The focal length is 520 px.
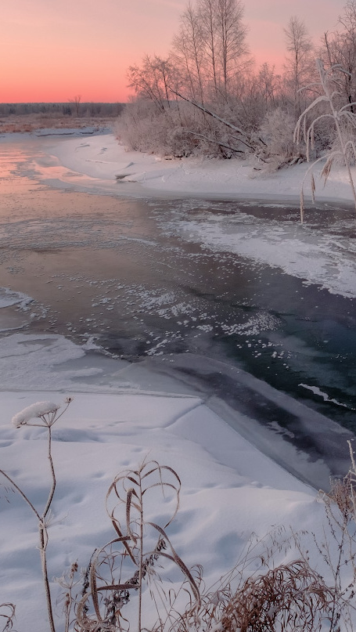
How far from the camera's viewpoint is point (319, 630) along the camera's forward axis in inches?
86.6

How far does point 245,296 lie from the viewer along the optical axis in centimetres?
928

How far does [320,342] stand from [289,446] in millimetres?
2597

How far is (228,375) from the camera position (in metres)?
6.53

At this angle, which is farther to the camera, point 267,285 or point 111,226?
point 111,226

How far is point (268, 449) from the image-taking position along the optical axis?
5.06 metres

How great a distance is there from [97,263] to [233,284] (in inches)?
131

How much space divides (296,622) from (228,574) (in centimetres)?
48

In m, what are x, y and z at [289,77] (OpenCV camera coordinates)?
(6.34, -13.58, 29.50)

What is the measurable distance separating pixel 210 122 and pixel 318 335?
21791 mm

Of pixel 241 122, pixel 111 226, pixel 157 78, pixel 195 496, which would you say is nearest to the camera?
pixel 195 496

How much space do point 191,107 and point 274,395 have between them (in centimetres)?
2569

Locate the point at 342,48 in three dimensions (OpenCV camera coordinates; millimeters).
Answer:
(7266, -11844, 22821)

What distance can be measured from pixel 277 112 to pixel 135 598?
22888 millimetres

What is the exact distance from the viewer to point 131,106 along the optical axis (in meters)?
36.1

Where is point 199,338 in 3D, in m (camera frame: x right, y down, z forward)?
(0.31, 0.32, 7.62)

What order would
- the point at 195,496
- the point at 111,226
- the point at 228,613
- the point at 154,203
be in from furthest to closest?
1. the point at 154,203
2. the point at 111,226
3. the point at 195,496
4. the point at 228,613

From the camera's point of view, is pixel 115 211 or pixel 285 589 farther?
pixel 115 211

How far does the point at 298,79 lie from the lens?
28.6 m

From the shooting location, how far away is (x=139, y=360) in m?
6.95

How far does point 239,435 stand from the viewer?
5.26m

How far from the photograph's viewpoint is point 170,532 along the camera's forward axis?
3199mm

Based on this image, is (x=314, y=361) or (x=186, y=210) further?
(x=186, y=210)
